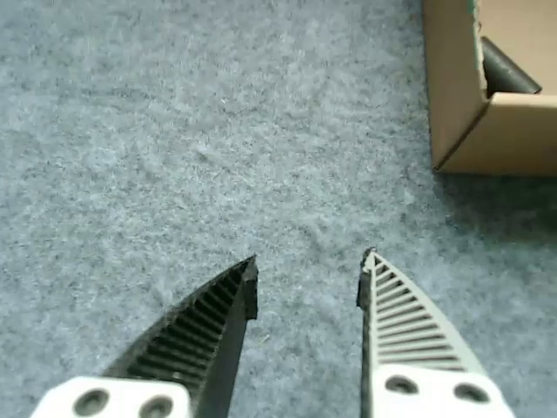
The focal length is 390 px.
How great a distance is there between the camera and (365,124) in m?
0.179

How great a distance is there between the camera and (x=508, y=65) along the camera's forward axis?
0.163 metres

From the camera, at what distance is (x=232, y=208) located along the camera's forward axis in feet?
0.551

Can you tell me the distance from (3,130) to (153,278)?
0.353 ft

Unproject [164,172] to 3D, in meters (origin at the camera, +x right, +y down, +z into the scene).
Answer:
(-0.051, -0.016, 0.175)

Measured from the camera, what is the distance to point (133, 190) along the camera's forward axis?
173 millimetres

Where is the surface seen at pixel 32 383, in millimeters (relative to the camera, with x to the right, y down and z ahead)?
(-93, 67, 149)

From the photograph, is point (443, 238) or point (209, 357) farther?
point (443, 238)

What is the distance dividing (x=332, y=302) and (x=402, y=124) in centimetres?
8.6

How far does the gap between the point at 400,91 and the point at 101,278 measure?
15.5 cm

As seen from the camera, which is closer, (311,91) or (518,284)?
(518,284)

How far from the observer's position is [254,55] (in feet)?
0.638

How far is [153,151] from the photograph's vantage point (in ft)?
0.588

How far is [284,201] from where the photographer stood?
0.168m

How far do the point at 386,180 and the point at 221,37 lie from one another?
0.362 ft

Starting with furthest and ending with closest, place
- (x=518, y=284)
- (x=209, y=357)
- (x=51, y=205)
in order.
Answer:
(x=51, y=205) > (x=518, y=284) > (x=209, y=357)

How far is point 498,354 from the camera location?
14.4cm

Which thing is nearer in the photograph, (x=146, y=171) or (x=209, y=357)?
(x=209, y=357)

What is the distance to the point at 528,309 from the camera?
0.148 m

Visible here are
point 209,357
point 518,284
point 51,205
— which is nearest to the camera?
point 209,357

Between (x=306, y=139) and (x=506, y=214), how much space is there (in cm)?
8.8

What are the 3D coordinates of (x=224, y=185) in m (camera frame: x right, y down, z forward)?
(-0.023, -0.010, 0.172)
